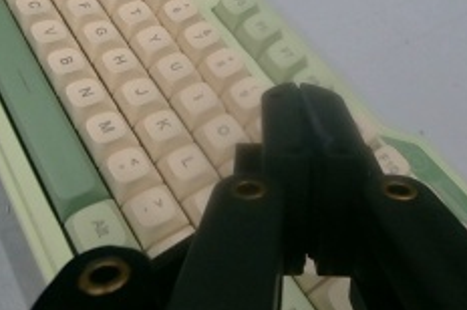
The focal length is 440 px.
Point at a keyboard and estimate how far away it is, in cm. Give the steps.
Pixel: (119, 47)
Edge pixels: (40, 271), (281, 17)
Apparent span = √((281 - 40)² + (271 - 17)²) = 350 px
Real span ≈ 14.6 cm
Distance from the camera = focal length × real span / apparent span = 440 × 14.6 / 350 = 18.4 cm
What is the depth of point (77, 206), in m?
0.148
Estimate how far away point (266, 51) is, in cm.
19.9
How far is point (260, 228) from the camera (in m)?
0.063
